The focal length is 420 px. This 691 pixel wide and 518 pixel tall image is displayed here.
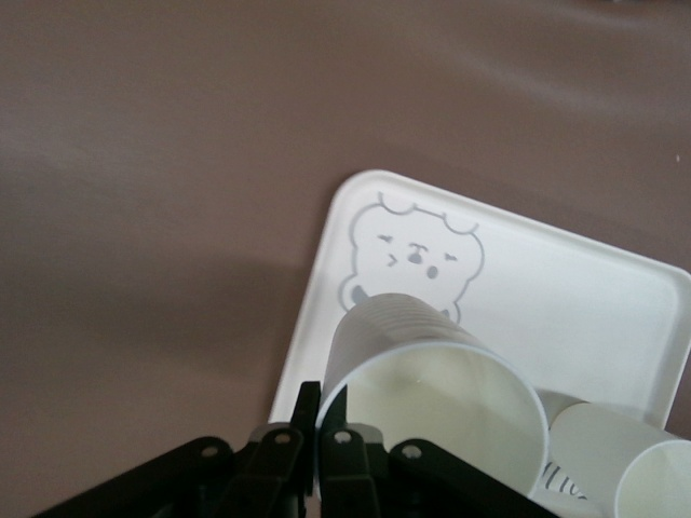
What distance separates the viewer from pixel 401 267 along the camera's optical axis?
30.1 centimetres

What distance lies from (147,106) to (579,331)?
0.355 metres

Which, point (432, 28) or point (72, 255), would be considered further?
point (432, 28)

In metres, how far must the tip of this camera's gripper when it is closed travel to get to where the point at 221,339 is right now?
0.149

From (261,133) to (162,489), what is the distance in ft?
0.773

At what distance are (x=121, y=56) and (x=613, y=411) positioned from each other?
429 mm

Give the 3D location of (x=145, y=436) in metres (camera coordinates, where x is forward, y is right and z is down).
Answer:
(0.288, -0.141, 0.120)

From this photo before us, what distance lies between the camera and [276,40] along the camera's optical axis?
11.12 inches

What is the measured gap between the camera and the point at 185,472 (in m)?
0.104

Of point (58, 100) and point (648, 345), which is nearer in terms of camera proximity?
point (58, 100)

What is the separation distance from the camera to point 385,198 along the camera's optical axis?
0.295m

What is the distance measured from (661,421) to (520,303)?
6.25 inches

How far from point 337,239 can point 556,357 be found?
7.70 inches

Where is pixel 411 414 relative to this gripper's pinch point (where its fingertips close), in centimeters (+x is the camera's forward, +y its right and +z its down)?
(5.0, 4.3, 1.5)

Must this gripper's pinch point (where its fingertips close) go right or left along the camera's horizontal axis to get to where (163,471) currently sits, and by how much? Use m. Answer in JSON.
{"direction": "left", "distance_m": 0.036}

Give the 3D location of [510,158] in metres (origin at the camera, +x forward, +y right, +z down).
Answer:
(0.311, 0.120, -0.079)

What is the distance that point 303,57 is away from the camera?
0.937ft

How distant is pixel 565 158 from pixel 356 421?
0.251 metres

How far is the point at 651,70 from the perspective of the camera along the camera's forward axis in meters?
0.322

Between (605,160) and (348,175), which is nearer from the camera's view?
(348,175)

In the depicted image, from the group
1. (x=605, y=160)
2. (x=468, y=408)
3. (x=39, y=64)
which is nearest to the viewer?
(x=468, y=408)

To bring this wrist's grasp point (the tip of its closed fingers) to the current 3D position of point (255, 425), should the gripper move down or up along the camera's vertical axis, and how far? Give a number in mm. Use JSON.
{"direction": "down", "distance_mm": 54}

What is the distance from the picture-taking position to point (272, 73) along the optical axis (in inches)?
11.15

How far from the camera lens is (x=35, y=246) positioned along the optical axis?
270 mm

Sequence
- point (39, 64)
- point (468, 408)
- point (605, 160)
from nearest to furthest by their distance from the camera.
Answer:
point (468, 408) < point (39, 64) < point (605, 160)

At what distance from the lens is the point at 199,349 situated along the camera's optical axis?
0.289 m

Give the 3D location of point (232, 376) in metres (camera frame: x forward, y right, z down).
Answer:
(0.294, -0.082, 0.079)
